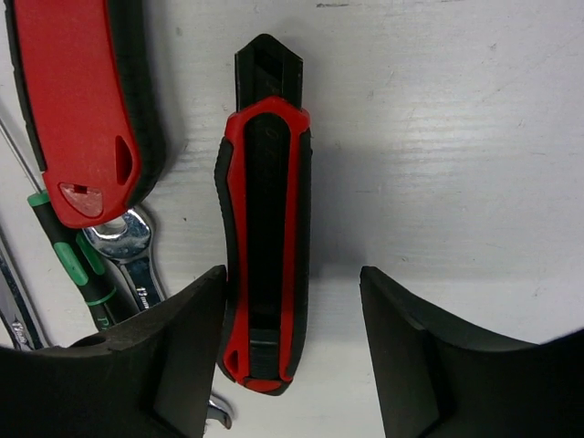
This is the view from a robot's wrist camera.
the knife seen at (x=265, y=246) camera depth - 12.7cm
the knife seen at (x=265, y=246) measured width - 3.0cm
